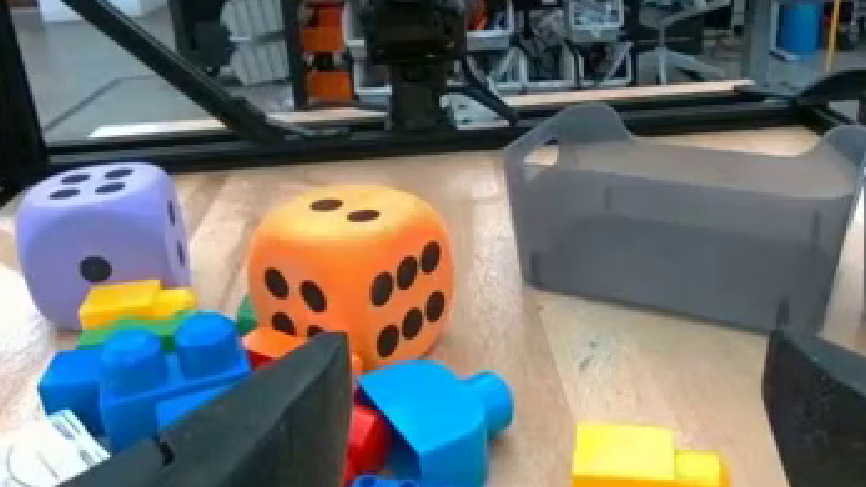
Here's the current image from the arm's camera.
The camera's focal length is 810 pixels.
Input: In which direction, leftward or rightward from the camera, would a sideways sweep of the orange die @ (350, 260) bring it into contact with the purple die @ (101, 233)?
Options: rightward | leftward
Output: leftward
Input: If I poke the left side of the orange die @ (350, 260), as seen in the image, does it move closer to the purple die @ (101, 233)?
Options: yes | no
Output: no
